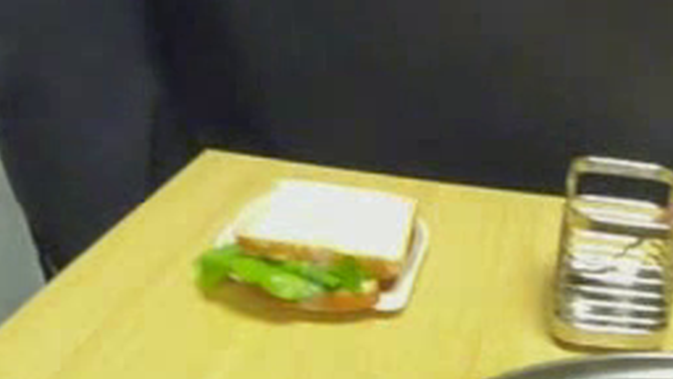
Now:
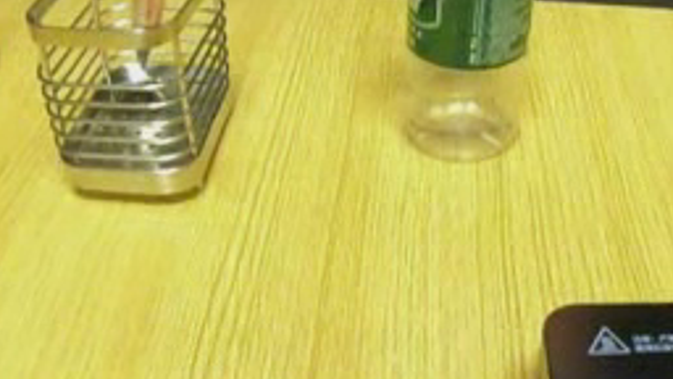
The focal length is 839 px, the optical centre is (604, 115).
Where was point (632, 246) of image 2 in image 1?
out of view
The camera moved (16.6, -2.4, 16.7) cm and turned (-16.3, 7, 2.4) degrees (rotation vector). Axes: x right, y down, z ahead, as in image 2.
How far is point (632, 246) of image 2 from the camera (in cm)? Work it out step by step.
Same point in image 1: out of view, so can't triangulate
Estimated depth: about 38.1 cm
